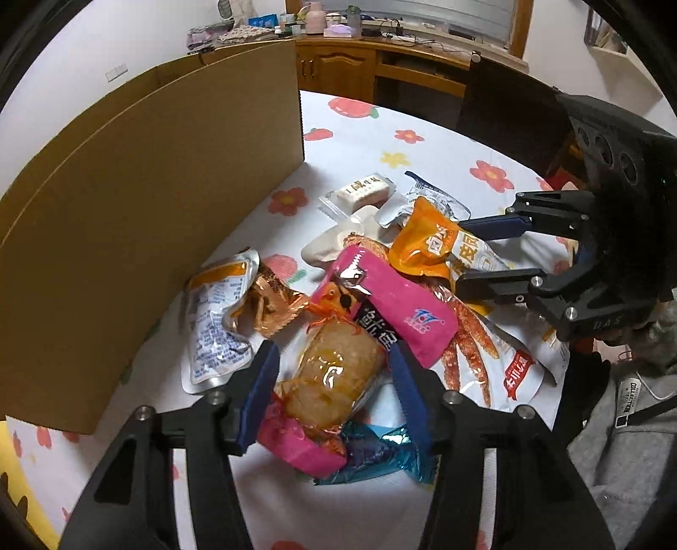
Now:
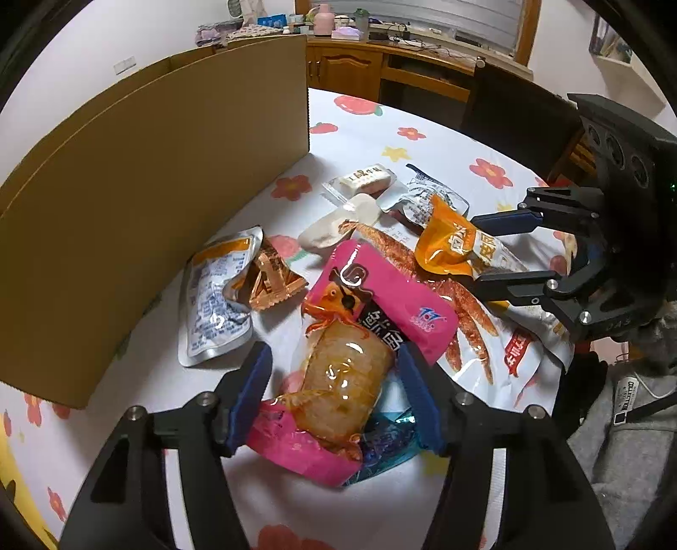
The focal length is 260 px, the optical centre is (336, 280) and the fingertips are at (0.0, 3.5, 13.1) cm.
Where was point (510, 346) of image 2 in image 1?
[511, 368]
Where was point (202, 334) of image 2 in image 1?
[204, 362]
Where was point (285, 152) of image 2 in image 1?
[279, 163]
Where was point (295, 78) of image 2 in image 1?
[286, 86]
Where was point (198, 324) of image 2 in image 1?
[199, 352]
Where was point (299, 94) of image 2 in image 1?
[291, 102]
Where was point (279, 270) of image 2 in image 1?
[280, 291]
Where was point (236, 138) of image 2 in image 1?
[227, 154]
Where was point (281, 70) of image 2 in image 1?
[271, 79]
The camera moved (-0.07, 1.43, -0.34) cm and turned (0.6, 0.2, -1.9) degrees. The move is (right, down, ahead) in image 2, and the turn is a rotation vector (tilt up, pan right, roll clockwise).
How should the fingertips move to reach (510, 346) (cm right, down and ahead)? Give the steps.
Same point in image 1: (511, 368)
Lens distortion: too large to triangulate
Depth ≈ 12.8 cm
Right of the camera ≈ 10.6 cm
Down from the camera ≈ 4.0 cm
Offset = (right, down, depth) - fingertips = (10.6, 4.0, 12.8) - (0.0, 3.5, 13.1) = (10.6, 0.5, -0.3) cm
If I closed now, would that point be between the fingertips? no
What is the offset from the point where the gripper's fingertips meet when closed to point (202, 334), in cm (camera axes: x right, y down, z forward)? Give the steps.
Same point in image 1: (204, 362)
Lens distortion: too large to triangulate
Depth ≈ 12.4 cm
Right of the camera ≈ -7.2 cm
Down from the camera ≈ 2.8 cm
Offset = (right, down, depth) - fingertips = (-7.2, 2.8, 12.4) - (0.0, 3.5, 13.1) = (-7.2, -0.7, -0.7) cm
If I closed now, would that point be between the fingertips? no
